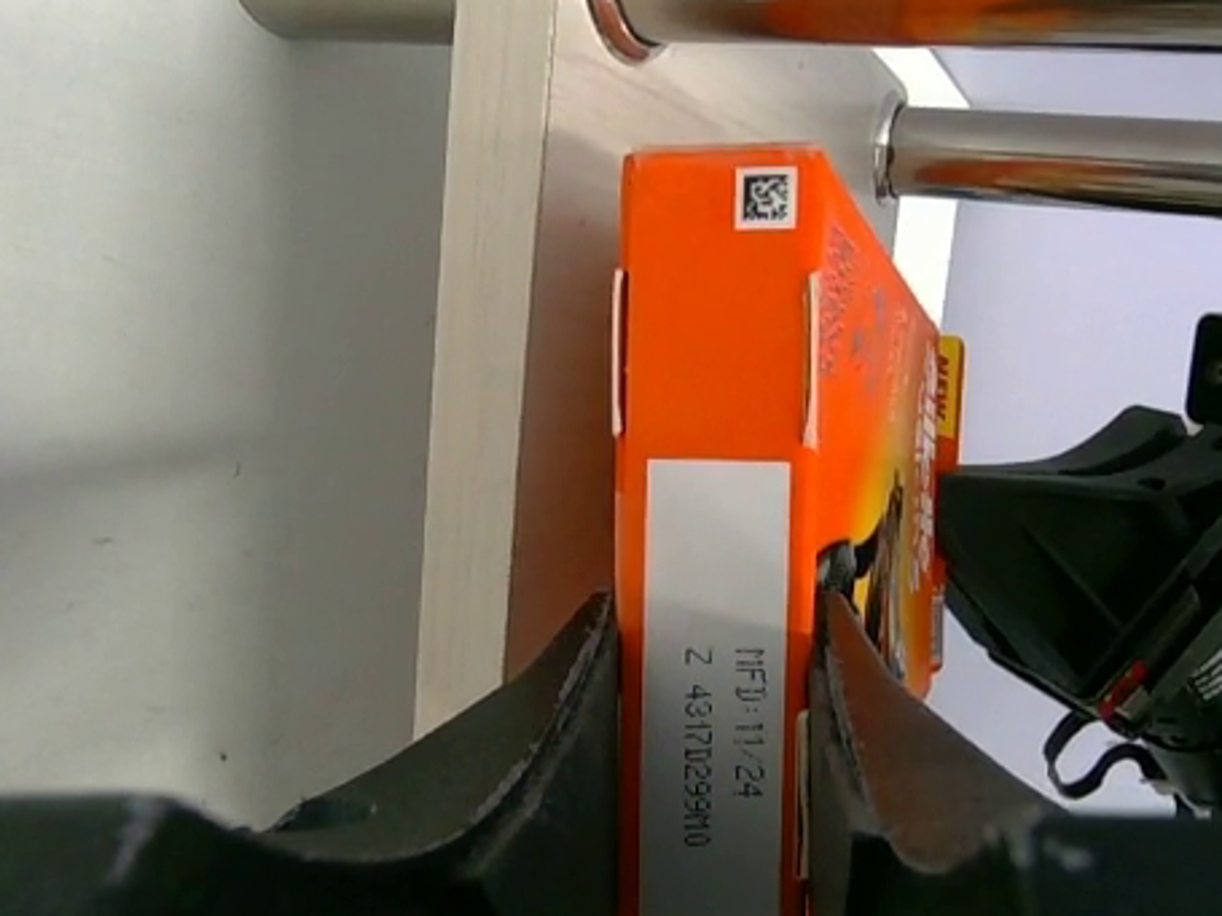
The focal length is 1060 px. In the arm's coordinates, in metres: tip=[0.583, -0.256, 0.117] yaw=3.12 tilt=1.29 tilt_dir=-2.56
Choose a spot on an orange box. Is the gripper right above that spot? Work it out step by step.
Orange box: at (782, 433)
Spot straight below the gripper: (549, 581)
Offset right in the picture ≈ -0.016 m, ignoring height (the point only appears right of the landing spot because of the viewpoint)
Offset up in the picture ≈ 0.031 m
Picture right, in the arm's axes = (cos(yaw), sin(yaw)) = (cos(3.12), sin(3.12)) = (-1.000, 0.022)
Picture up, in the arm's axes = (-sin(yaw), cos(yaw)) = (-0.022, -1.000)
Move = offset right × picture right + offset up × picture up = -0.016 × (-1.000, 0.022) + 0.031 × (-0.022, -1.000) = (0.015, -0.031) m
New position = tip + move = (0.583, -0.256) + (0.015, -0.031) = (0.598, -0.287) m
Distance to move = √(0.015² + (-0.031)²) = 0.034 m
Lined up (within 0.02 m)? 0.034 ≥ 0.02, so no
